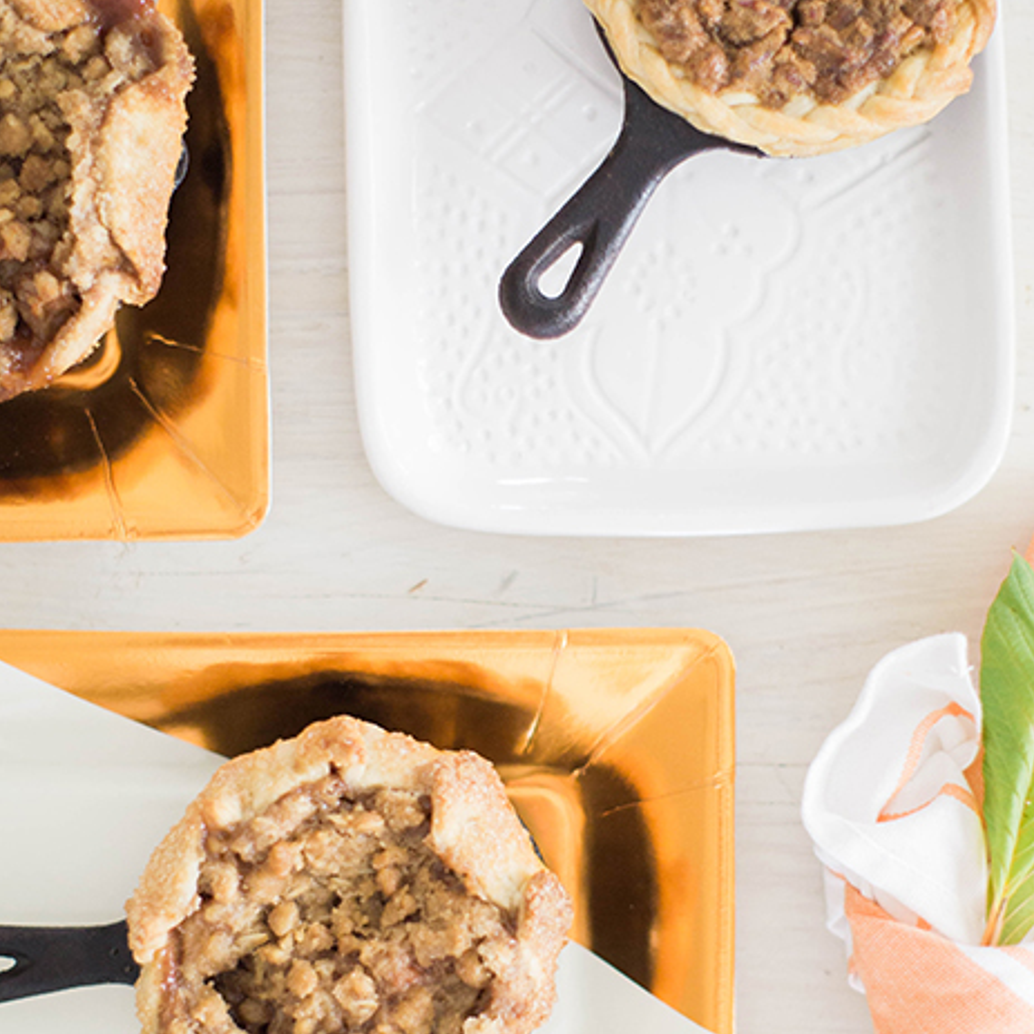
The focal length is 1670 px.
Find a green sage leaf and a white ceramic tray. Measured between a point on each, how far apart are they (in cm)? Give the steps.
Green sage leaf: at (1026, 733), depth ≈ 40.4 cm
White ceramic tray: at (715, 264), depth ≈ 44.0 cm
Difference across the image ≈ 14.2 cm
Depth difference = 44.0 - 40.4 = 3.6 cm
Straight-line distance = sqrt(difference across the image^2 + depth difference^2) = sqrt(14.2^2 + 3.6^2) = 14.6 cm
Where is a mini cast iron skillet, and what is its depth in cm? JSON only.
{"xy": [604, 206], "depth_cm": 41.9}
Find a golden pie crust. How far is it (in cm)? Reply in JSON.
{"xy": [345, 945], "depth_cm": 39.6}
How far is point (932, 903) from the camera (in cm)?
41.9
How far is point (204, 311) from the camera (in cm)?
42.0
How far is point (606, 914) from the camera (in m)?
0.430
